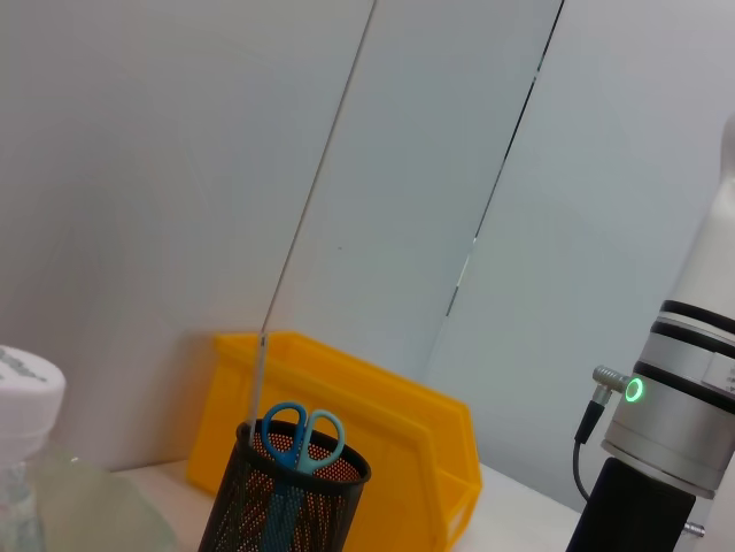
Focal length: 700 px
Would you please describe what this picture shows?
A pair of scissors stands in a black mesh cup in front of a yellow plastic bin, with a white-capped container at the left, part of a robotic device with a glowing green ring at the right, and pale panels behind.
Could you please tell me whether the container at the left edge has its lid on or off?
Lid on.
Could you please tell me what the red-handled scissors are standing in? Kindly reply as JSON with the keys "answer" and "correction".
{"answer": "a black mesh cup", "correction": "The scissors' handles are blue, not red."}
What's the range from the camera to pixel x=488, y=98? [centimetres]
The range from the camera to pixel x=488, y=98 is 84.5 centimetres.
